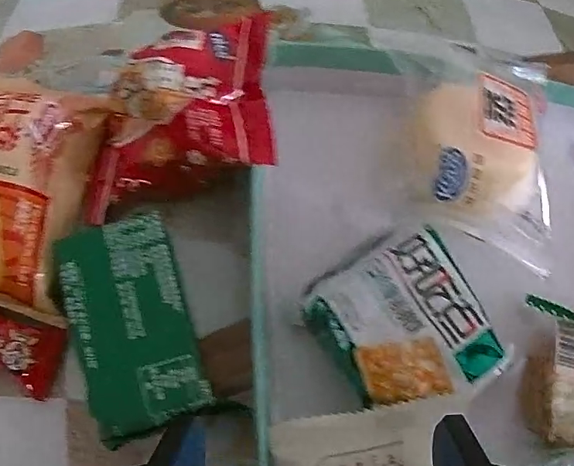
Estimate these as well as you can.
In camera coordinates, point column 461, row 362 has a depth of 6 inches.
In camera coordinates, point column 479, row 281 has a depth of 7 inches.
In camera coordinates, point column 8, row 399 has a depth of 6 inches.
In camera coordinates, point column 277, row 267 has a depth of 7 inches.
